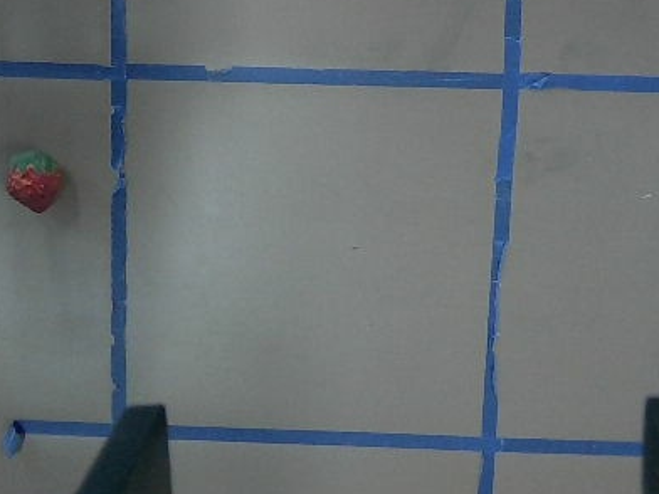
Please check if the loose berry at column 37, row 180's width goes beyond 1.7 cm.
yes
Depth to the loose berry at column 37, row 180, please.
46.5 cm or so.
